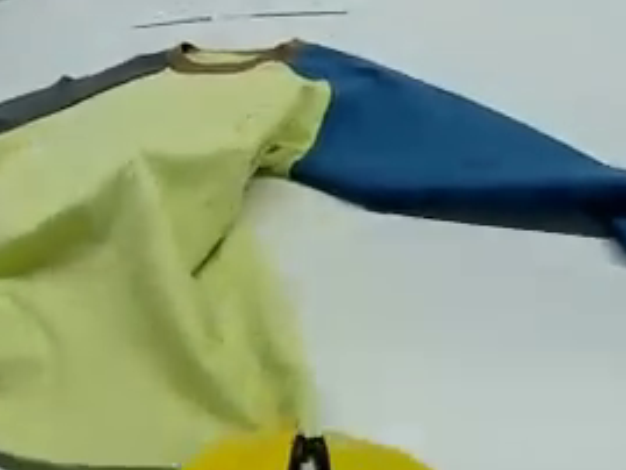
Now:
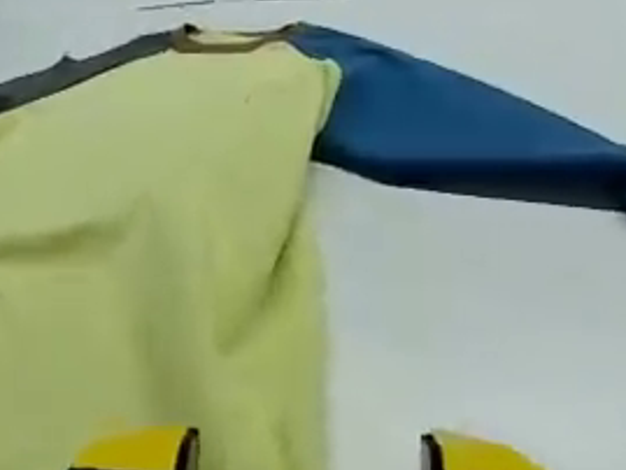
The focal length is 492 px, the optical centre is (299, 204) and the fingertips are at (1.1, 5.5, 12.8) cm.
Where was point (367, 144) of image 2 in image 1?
[356, 167]
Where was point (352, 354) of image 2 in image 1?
[331, 381]
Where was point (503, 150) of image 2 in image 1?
[492, 173]
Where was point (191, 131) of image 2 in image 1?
[183, 156]
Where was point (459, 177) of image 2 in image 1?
[446, 202]
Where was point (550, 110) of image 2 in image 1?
[541, 131]
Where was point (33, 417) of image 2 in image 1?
[29, 435]
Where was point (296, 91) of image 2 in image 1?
[288, 113]
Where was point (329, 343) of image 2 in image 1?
[306, 364]
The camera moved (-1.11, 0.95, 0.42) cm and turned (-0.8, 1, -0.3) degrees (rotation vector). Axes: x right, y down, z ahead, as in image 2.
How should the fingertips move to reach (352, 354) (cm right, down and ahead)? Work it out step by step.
Match in image 1: (331, 381)
Lens distortion: small
Without the rotation = (331, 381) rotated by (0.8, -1, 0.3) degrees = (321, 373)
Disparity in x = 321 - 352 = -31 px
Pixels from centre = 321 - 299 = 22 px
Depth = (focal length * move right - pixels from centre * move ahead) / disparity = (492 * (-1.11) - 22 * 0.42) / (-31) = (-546.12 - 9.24) / (-31) = -555.36 / (-31) = 17.9 cm
Right of the camera: about 2.0 cm
Down from the camera: about 5.7 cm
Offset = (right, down, depth) - fingertips = (2.0, 5.7, 17.9) - (1.1, 5.5, 12.8) = (0.9, 0.2, 5.1) cm
Between the fingers? no
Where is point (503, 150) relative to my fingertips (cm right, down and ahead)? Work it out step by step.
Match in image 1: (492, 173)
Lens distortion: too large to triangulate
Estimated depth: about 24.5 cm
Right of the camera: about 10.9 cm
Down from the camera: about -2.9 cm
Offset = (right, down, depth) - fingertips = (10.9, -2.9, 24.5) - (1.1, 5.5, 12.8) = (9.8, -8.4, 11.7) cm
Between the fingers? no
